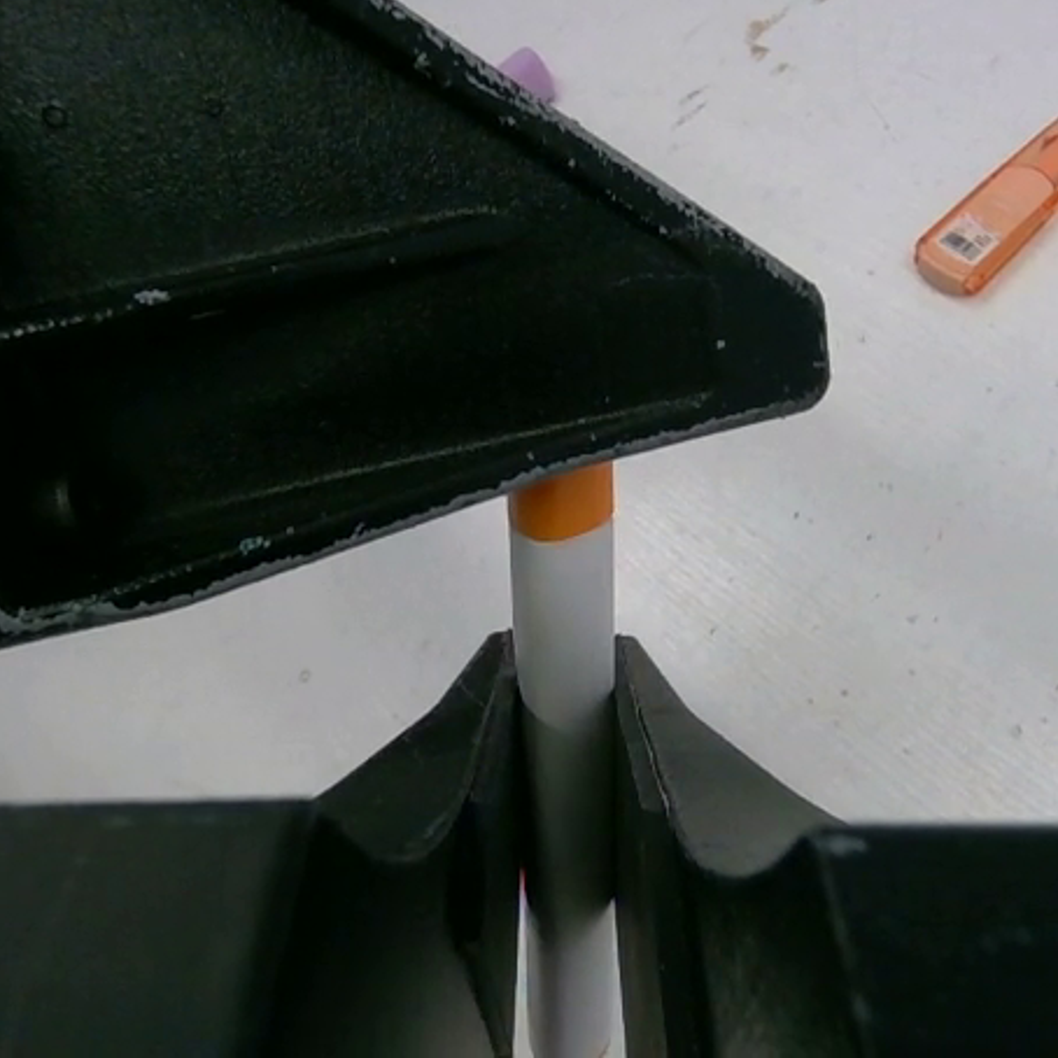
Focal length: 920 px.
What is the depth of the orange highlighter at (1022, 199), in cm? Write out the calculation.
Actual size: about 2.4 cm
Edge pixels: (996, 173), (1045, 223)
Apparent size = sqrt((1045 - 996)^2 + (223 - 173)^2) = 70 px
Depth = focal length * actual size / apparent size = 920 * 2.4 / 70 = 31.5 cm
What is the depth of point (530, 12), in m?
0.430
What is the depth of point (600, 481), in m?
0.108
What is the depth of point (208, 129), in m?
0.074
